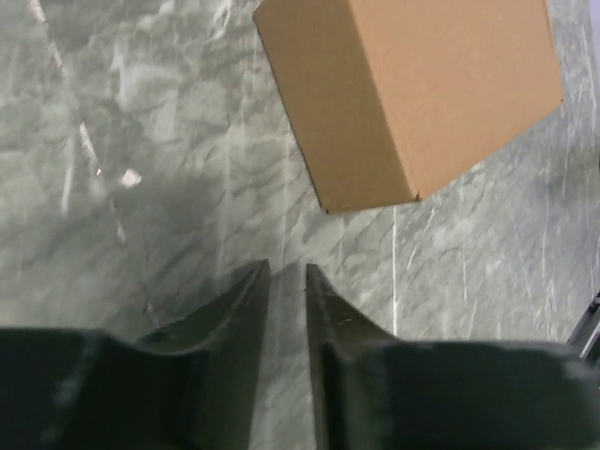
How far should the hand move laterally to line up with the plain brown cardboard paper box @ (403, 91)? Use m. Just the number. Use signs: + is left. -0.044
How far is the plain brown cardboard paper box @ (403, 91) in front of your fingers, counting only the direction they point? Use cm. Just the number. 4.3
